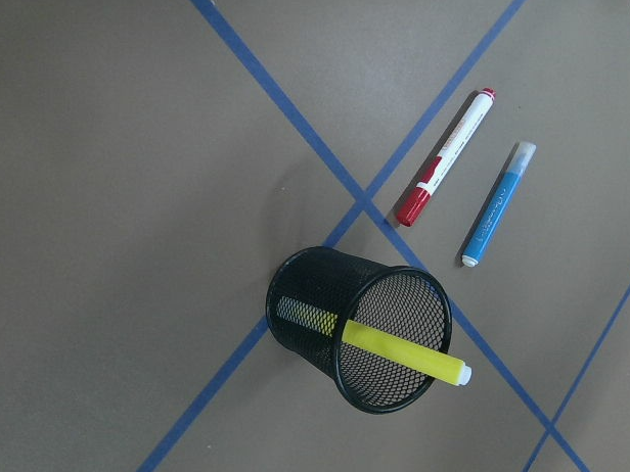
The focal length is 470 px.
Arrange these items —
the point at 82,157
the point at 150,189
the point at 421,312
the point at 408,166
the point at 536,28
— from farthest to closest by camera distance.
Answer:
the point at 536,28 > the point at 408,166 > the point at 421,312 > the point at 150,189 > the point at 82,157

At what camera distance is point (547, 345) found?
0.527 meters

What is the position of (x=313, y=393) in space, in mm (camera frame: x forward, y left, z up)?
(372, 1, -124)

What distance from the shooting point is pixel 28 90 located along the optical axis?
25.1cm

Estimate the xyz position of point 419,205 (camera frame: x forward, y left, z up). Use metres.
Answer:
(0.386, -0.085, 0.025)

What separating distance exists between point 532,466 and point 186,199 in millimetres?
503

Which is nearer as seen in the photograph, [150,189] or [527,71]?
[150,189]

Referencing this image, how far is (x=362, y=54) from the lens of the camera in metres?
0.352

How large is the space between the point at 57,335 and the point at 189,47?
0.188m

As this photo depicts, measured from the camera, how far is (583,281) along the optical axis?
545 mm

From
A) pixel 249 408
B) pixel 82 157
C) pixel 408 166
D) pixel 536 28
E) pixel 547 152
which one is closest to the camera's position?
pixel 82 157

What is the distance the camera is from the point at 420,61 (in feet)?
1.251

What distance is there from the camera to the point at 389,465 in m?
0.426

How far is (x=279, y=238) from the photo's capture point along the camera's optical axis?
33.9 centimetres

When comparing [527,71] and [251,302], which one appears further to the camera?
[527,71]

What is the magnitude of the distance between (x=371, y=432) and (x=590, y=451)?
38.1 cm

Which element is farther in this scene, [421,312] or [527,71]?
[527,71]

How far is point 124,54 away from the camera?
0.892ft

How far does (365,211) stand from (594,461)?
515 millimetres

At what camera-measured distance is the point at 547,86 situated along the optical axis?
0.466 metres

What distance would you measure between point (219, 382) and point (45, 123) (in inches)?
7.71

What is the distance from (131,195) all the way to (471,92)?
0.298 meters

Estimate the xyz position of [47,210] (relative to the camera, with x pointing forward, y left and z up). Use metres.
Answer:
(0.263, 0.148, 0.014)
